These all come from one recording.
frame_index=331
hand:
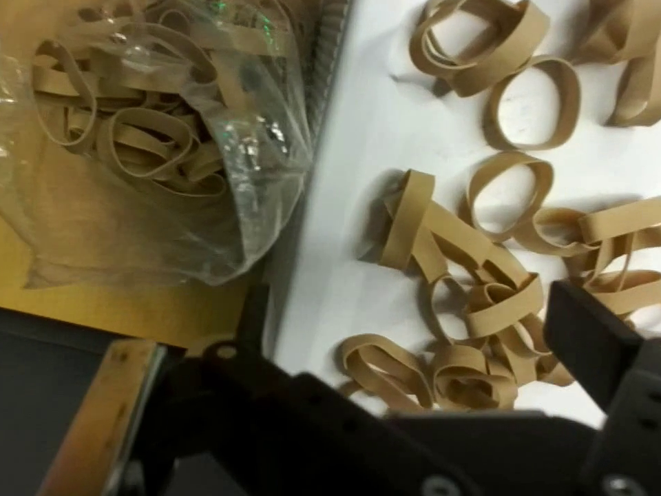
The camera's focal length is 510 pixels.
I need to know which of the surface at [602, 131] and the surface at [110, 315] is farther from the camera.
surface at [110, 315]

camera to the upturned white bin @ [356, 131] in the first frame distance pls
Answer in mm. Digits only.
244

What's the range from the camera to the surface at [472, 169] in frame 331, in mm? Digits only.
257

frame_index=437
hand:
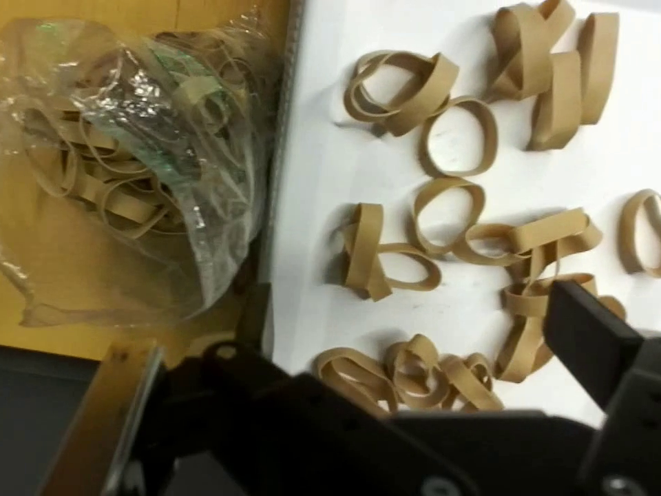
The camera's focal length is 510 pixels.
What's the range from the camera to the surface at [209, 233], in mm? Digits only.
212

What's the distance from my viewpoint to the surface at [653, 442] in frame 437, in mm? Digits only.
79

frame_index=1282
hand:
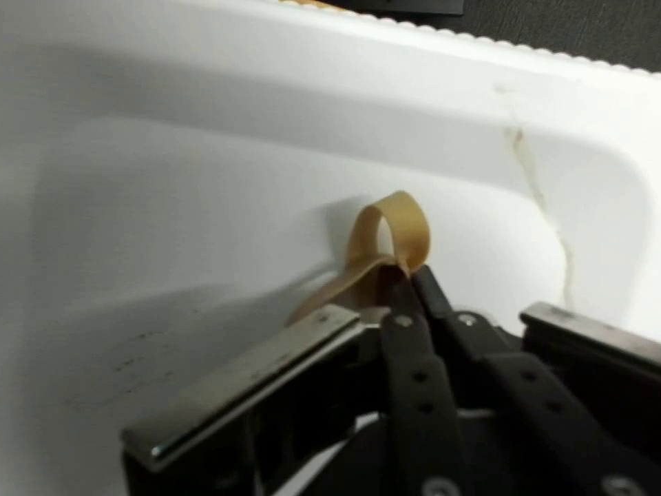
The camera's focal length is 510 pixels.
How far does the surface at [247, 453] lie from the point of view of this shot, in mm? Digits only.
94

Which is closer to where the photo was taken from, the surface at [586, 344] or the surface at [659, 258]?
surface at [586, 344]

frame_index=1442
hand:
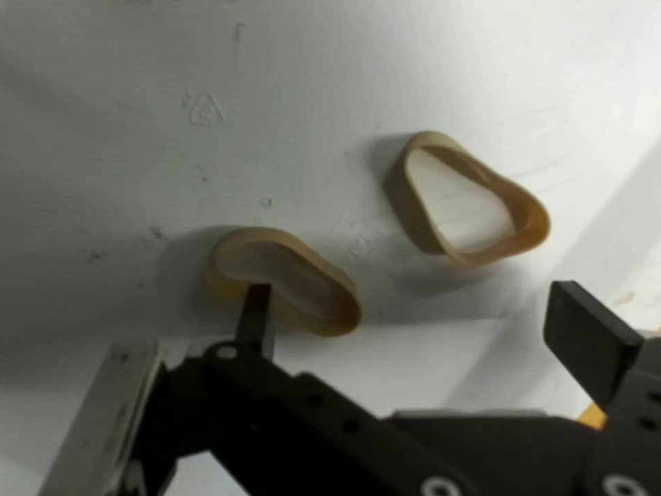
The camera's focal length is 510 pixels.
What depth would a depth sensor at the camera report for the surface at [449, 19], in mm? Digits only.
149

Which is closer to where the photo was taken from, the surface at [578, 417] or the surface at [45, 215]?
surface at [45, 215]

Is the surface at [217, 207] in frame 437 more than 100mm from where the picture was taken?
yes

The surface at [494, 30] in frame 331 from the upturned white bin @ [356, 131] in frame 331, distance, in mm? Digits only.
76

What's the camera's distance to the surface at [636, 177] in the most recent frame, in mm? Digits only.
165

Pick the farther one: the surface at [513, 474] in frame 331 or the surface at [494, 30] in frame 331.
surface at [494, 30] in frame 331

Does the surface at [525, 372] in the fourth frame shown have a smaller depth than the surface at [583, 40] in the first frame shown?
yes

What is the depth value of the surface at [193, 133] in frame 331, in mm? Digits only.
242

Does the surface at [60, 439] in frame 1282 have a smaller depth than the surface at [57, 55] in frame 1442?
no

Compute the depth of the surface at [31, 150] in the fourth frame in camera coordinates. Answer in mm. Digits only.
154

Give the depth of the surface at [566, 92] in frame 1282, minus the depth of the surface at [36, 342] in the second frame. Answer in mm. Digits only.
-323

